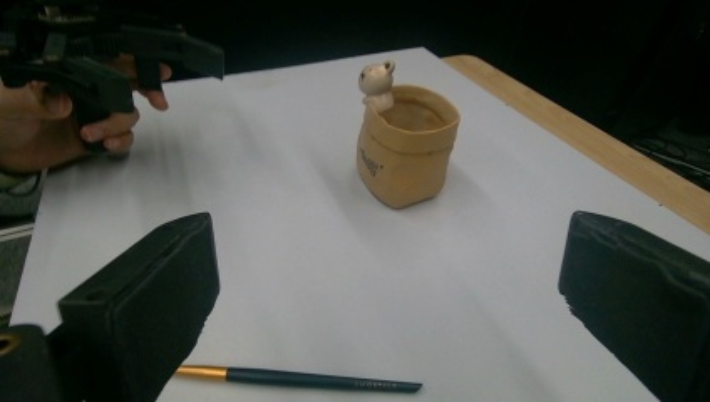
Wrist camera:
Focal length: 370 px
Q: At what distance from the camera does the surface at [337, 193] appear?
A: 0.323 meters
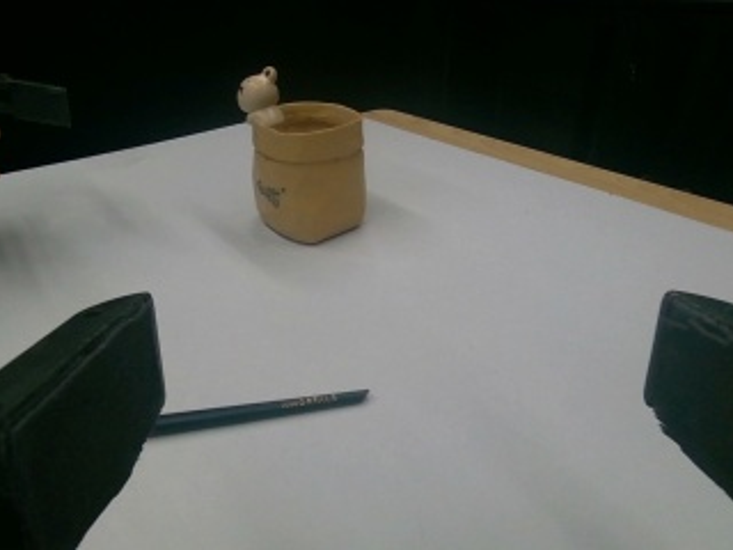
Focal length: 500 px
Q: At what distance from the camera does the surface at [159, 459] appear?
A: 0.194 meters
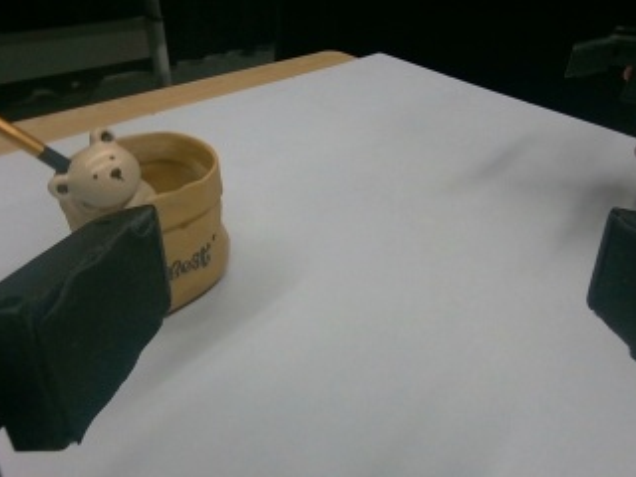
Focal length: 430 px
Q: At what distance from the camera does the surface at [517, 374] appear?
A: 0.230 meters
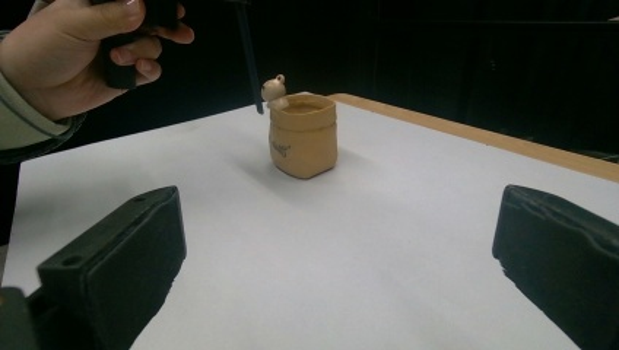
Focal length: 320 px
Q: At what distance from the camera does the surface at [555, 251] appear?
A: 0.069 meters
